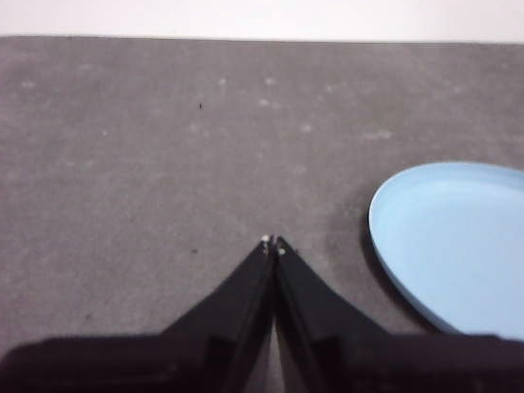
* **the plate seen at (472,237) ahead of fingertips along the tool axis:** 6.9 in
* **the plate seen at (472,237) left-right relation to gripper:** Right
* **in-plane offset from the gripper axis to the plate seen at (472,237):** Right 6.0 in; down 3.8 in
